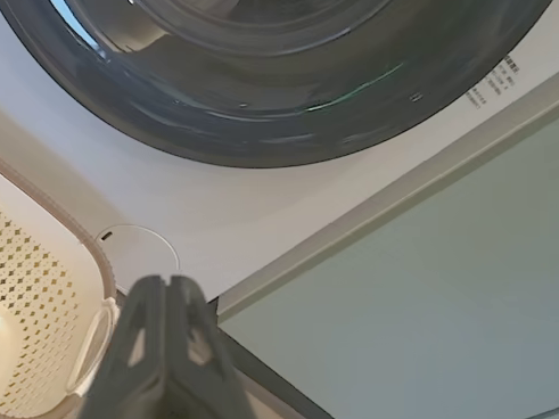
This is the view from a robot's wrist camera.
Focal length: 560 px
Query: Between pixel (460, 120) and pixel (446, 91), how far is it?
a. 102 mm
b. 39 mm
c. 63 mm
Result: c.
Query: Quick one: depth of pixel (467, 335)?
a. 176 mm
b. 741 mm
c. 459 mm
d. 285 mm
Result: b.
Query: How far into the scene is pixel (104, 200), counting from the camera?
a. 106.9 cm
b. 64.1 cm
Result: b.
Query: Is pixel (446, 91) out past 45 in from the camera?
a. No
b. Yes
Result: a.
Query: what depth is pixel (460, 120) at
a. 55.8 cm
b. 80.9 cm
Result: a.
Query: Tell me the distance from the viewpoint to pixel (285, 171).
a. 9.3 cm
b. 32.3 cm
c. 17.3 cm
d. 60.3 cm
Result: d.
